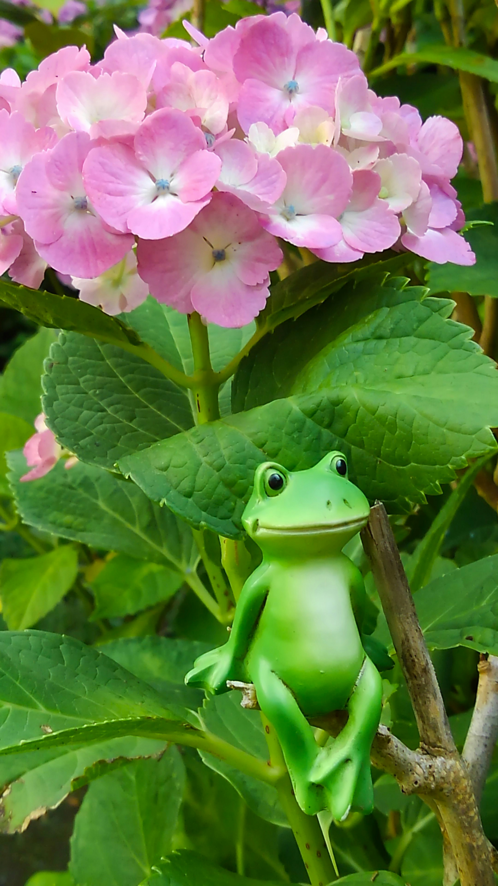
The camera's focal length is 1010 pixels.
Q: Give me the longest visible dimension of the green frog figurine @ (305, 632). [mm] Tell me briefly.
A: It measures roughly 114 millimetres.
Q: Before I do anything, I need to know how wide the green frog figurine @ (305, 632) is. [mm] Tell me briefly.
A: Probably around 57 millimetres.
